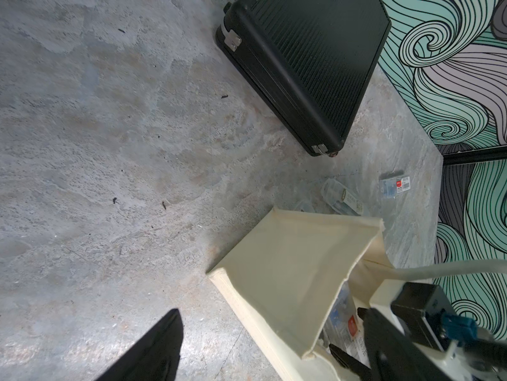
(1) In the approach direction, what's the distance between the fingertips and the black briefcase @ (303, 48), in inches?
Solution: 10.0 in
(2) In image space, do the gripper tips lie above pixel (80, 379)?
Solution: yes
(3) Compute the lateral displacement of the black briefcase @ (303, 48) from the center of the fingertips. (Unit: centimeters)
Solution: 3.8 cm to the right
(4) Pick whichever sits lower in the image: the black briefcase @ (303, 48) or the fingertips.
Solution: the fingertips
